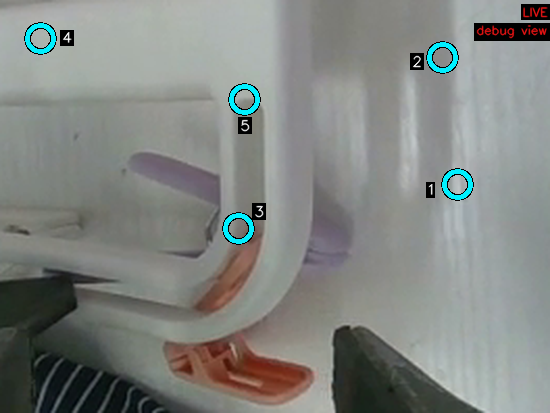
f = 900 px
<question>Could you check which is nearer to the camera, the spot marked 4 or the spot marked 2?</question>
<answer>spot marked 2</answer>
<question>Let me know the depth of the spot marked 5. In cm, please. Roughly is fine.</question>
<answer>19</answer>
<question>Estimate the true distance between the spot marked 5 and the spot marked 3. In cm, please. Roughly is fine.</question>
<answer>3</answer>
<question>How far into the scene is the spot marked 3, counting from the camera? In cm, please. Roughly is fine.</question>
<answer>20</answer>
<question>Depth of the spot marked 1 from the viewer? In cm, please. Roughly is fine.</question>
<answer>22</answer>
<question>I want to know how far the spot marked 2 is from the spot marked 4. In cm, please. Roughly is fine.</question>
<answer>11</answer>
